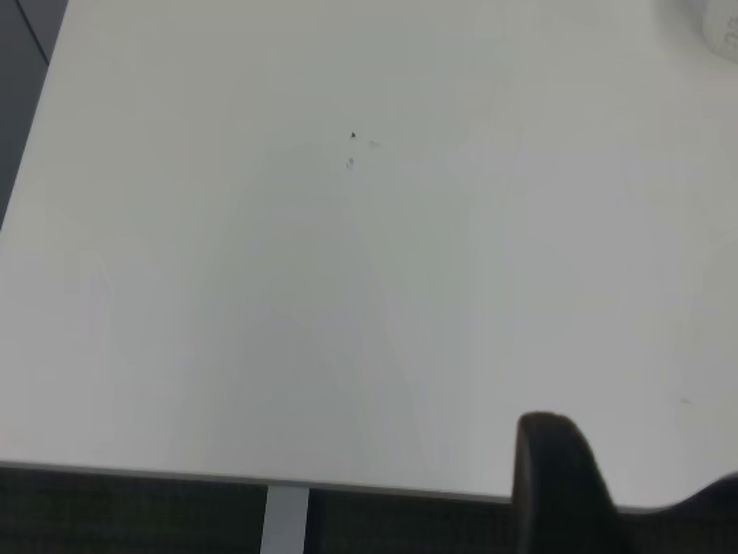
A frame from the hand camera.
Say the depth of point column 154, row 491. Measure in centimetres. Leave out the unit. 123.1
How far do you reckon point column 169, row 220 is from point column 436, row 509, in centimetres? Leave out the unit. 78.7
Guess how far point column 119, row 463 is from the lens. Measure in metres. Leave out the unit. 0.478
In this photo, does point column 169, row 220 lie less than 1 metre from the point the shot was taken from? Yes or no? yes
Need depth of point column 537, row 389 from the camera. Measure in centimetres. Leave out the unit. 49.5
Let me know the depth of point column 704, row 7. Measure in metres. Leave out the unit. 0.617
